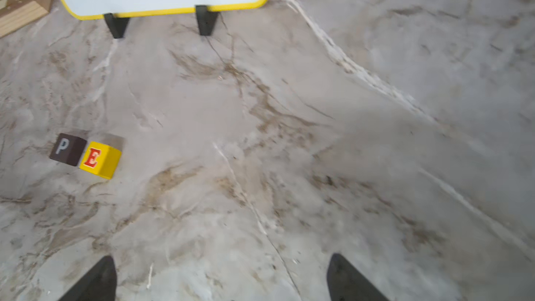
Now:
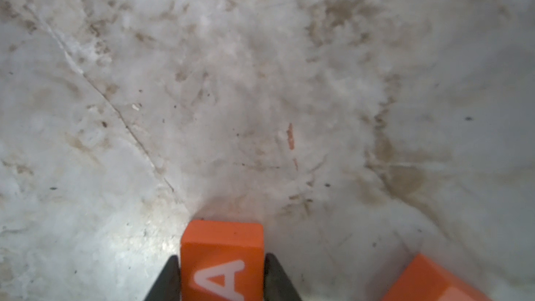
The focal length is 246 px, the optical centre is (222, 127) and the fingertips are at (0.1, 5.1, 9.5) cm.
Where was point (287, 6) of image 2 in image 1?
[389, 225]
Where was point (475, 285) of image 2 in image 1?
out of view
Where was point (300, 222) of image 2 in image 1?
out of view
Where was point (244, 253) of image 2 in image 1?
out of view
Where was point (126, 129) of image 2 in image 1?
[287, 273]
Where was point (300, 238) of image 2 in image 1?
out of view
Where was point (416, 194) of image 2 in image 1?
out of view
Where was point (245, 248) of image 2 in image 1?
out of view
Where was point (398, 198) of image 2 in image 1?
out of view
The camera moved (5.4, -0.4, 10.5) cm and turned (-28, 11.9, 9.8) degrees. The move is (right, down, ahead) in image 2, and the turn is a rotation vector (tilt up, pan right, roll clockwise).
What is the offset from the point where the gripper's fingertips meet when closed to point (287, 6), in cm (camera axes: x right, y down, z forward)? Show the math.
Match in image 1: (389, 225)
Lens distortion: small, but non-square pixels can throw off triangulation
Depth ≈ 8.7 cm
Right of the camera ≈ 2.3 cm
Down from the camera ≈ -4.0 cm
From the fingertips = (right, down, depth) − fingertips = (2.3, -4.0, 8.7) − (0.1, 5.1, 9.5) = (2.2, -9.1, -0.8) cm
Between the fingers? no
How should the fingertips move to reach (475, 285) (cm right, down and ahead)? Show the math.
Match in image 1: out of view, so can't triangulate
Depth ≈ 8.9 cm
Right of the camera ≈ 9.2 cm
Down from the camera ≈ 5.4 cm
From the fingertips = (right, down, depth) − fingertips = (9.2, 5.4, 8.9) − (0.1, 5.1, 9.5) = (9.1, 0.3, -0.6) cm
Between the fingers? no
